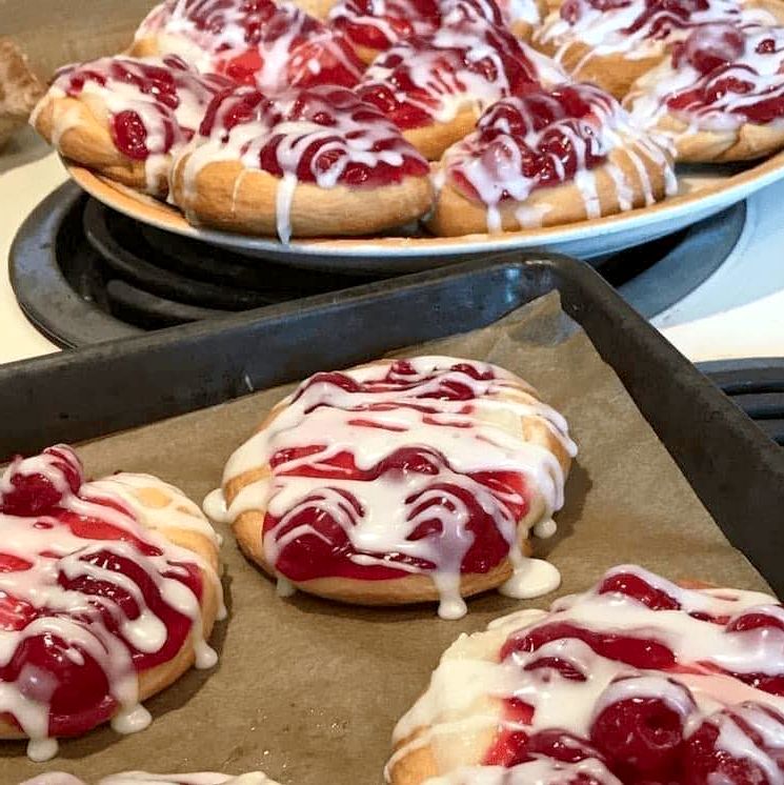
Estimate the depth separation of the point at (x=696, y=63) relative to the glossy cherry filling @ (x=396, y=468). (Unit: mm) 193
Using depth, how far is the point at (x=430, y=67) from the glossy cherry filling @ (x=396, y=468)? (Unit: mm) 231
So how far away from us is the cherry danish pastry @ (x=402, y=483) in this picture? (Unit: mm) 449
Relative to the camera, is the point at (x=430, y=67) farther off than the point at (x=52, y=564)? Yep
If I'm looking through this camera, how far away is the point at (x=670, y=458)? (Unit: mm) 467
